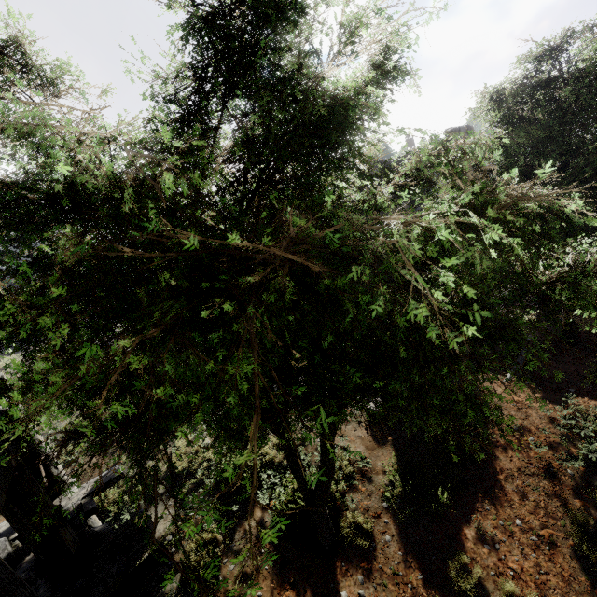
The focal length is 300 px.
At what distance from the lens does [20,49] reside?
10.4 ft

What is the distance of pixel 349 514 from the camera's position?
6.54 meters

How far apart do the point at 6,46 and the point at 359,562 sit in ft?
31.0

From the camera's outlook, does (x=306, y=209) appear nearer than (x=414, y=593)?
Yes

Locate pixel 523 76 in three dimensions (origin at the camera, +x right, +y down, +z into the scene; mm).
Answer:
(5330, -5242, 7062)

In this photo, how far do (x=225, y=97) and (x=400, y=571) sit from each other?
27.5ft

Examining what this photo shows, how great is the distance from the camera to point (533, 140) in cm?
766

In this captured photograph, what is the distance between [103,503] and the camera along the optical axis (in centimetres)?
794

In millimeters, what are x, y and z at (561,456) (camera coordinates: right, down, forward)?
(5749, 3462, 6535)

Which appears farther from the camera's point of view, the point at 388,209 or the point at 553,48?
the point at 553,48

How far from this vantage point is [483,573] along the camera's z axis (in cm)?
539

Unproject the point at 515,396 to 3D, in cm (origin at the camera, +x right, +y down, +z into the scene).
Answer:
(607, 276, 836)

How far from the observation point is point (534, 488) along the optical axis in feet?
20.9

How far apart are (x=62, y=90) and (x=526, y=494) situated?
10637 mm

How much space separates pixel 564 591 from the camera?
501 centimetres

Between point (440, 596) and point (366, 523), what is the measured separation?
5.17 feet

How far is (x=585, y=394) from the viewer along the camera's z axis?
8.05 meters

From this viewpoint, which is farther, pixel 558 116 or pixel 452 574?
pixel 558 116

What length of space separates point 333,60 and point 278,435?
5756mm

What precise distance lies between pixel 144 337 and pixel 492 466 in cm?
865

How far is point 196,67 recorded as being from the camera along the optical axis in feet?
10.8

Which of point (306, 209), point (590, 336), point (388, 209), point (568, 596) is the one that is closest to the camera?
point (306, 209)

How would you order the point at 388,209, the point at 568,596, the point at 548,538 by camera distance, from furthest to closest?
the point at 548,538
the point at 568,596
the point at 388,209
